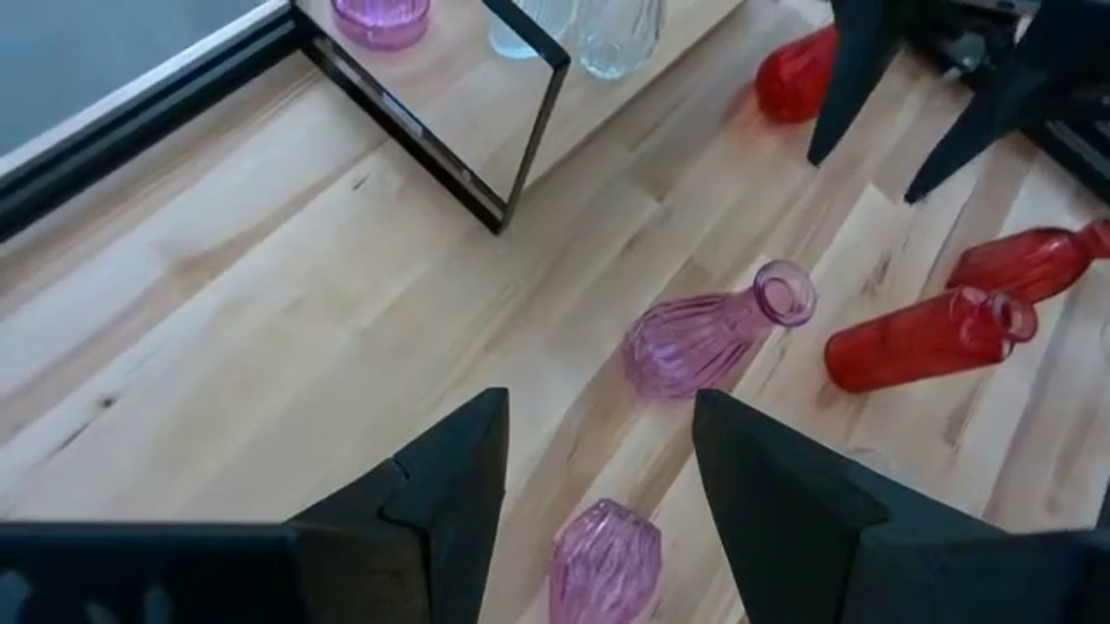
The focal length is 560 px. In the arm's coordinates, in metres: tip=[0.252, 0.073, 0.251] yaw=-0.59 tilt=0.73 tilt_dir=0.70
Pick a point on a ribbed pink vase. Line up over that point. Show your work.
Ribbed pink vase: at (607, 562)
Spot straight below the gripper: (475, 488)
Gap right in the image ≈ 0.068 m
Gap up in the image ≈ -0.041 m
Image right, in the arm's axes = (cos(yaw), sin(yaw)) = (cos(-0.59), sin(-0.59)) = (0.831, -0.556)
Image up, in the arm's axes = (-sin(yaw), cos(yaw)) = (0.556, 0.831)
Move = gap right × image right + gap up × image up = 0.068 × (0.831, -0.556) + (-0.041) × (0.556, 0.831) = (0.034, -0.072) m
New position = tip + move = (0.252, 0.073) + (0.034, -0.072) = (0.286, 0.001) m
Distance to move = √(0.034² + (-0.072)²) = 0.080 m
Lined up to begin with (within 0.02 m)? 0.080 ≥ 0.02, so no
